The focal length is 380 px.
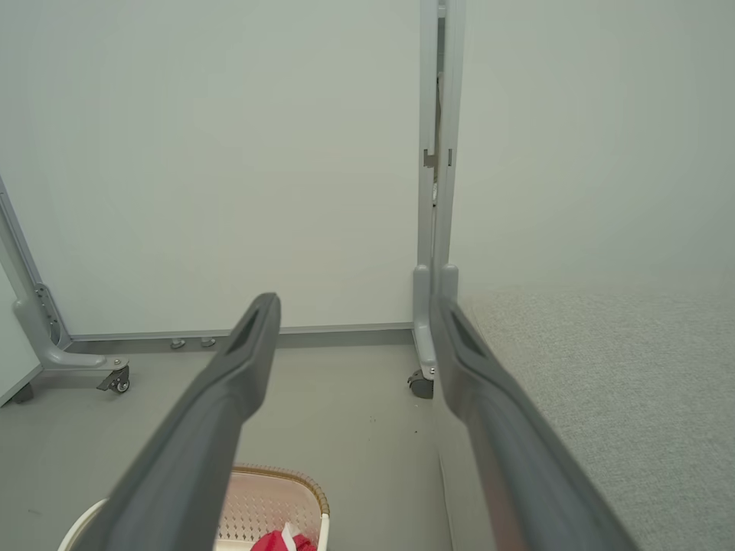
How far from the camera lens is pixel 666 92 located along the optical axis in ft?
2.509

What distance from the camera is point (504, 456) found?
0.226ft

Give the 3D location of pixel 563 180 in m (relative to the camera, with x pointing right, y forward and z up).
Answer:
(0.420, 0.832, 0.205)

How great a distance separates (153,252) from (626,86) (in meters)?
1.088

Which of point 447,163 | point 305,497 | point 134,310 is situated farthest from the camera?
point 134,310

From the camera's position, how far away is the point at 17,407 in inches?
32.53

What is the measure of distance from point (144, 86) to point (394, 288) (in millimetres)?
703

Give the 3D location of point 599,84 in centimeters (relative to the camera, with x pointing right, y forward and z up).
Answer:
(45.6, 76.0, 37.7)

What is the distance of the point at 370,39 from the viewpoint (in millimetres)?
725

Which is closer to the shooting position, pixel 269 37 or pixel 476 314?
pixel 476 314

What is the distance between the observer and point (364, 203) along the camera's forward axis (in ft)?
2.801

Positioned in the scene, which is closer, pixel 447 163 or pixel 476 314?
pixel 476 314

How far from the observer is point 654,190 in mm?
842

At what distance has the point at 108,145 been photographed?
77.0 cm

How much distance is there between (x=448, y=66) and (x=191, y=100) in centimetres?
52.4

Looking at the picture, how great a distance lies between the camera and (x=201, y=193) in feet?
2.715

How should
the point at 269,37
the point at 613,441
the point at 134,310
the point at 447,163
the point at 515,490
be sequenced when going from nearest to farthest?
1. the point at 515,490
2. the point at 613,441
3. the point at 269,37
4. the point at 447,163
5. the point at 134,310

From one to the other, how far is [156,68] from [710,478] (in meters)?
0.972

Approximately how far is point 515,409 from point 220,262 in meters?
0.912

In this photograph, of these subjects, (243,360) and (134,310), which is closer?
(243,360)

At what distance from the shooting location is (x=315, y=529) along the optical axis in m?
0.471

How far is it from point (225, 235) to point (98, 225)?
30.5 cm

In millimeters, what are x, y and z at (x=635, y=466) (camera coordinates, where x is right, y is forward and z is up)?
(192, 278, -137)
